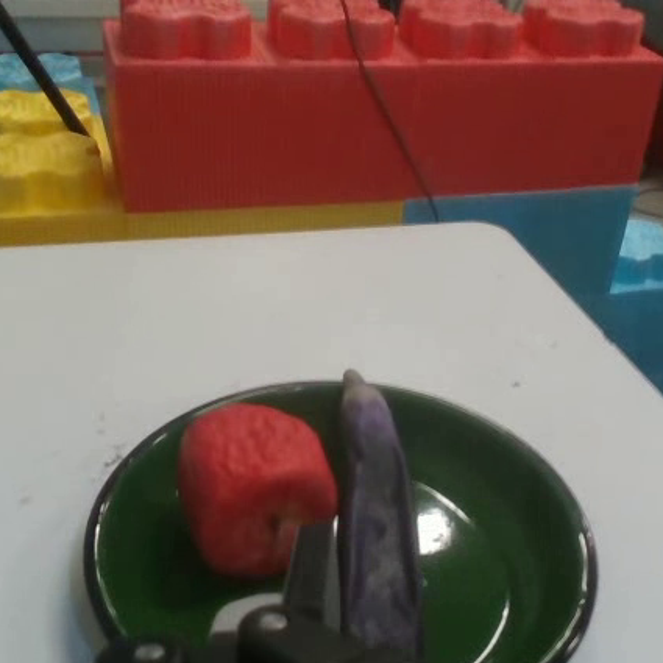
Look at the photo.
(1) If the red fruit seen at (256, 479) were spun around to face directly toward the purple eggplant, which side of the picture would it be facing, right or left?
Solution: right
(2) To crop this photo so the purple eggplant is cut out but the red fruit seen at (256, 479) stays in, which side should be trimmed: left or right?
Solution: right
